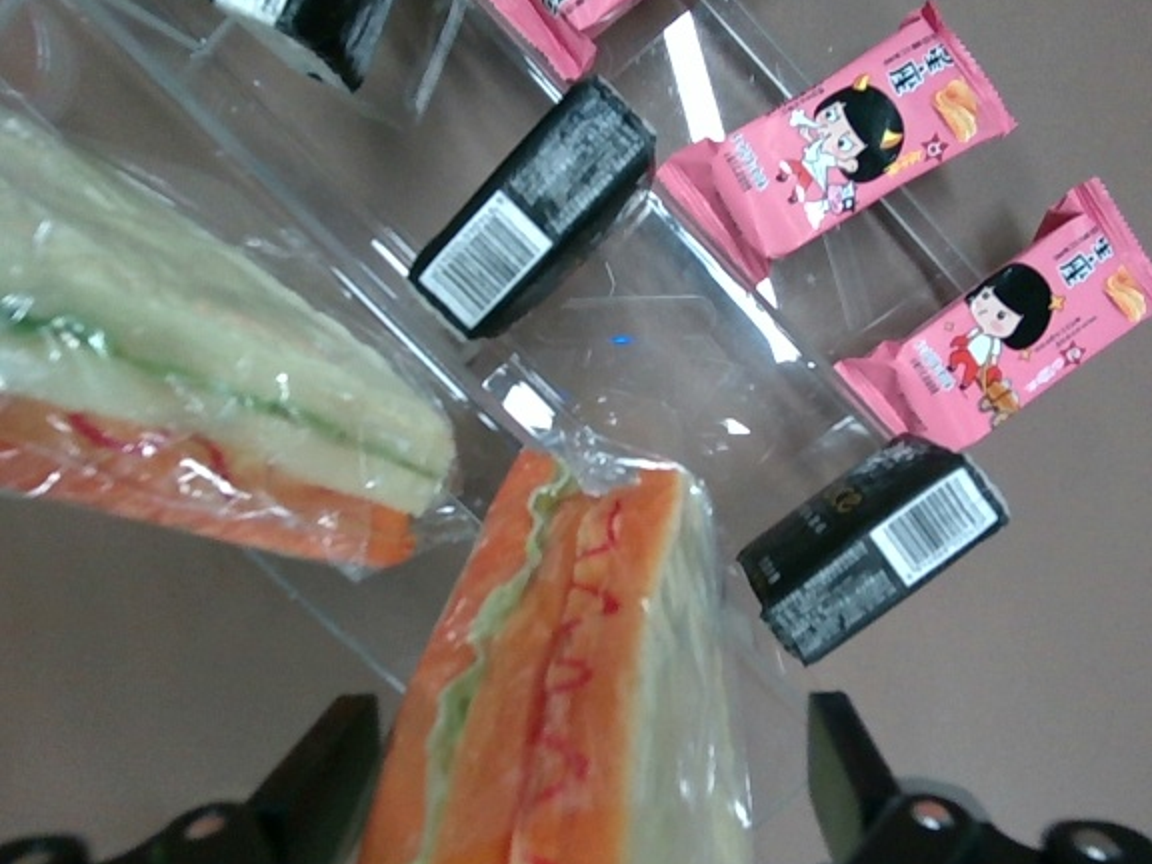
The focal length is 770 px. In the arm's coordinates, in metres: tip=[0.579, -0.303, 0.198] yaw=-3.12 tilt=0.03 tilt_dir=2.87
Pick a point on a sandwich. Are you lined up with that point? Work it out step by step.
Sandwich: at (573, 719)
Where the gripper would land: (600, 703)
Offset right in the image ≈ -0.003 m
Offset up in the image ≈ 0.010 m (measured in the arm's xy plane; from this camera angle, the point appears below the landing spot)
Image right, in the arm's axes = (cos(yaw), sin(yaw)) = (cos(-3.12), sin(-3.12)) = (-1.000, -0.022)
Image up, in the arm's axes = (-sin(yaw), cos(yaw)) = (0.022, -1.000)
Move = offset right × image right + offset up × image up = -0.003 × (-1.000, -0.022) + 0.010 × (0.022, -1.000) = (0.003, -0.010) m
Goal = tip + move = (0.579, -0.303) + (0.003, -0.010) = (0.582, -0.313) m
Length of the move = √(0.003² + (-0.010)²) = 0.010 m
Lined up (within 0.02 m)? 0.010 < 0.02, so yes
